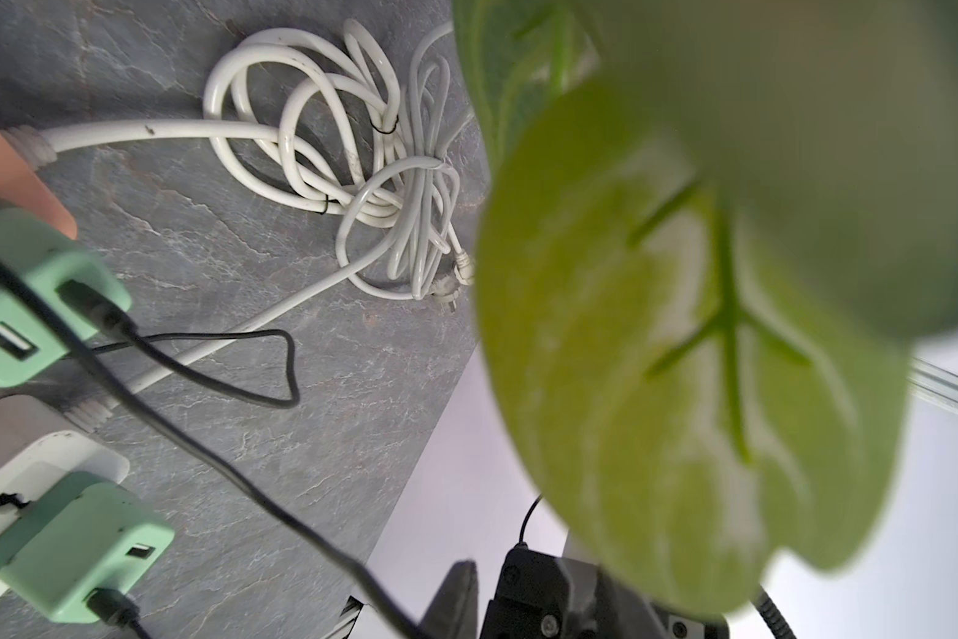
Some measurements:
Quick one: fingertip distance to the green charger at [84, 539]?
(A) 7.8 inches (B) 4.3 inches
(A)

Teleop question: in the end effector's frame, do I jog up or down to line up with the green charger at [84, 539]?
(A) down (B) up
(A)

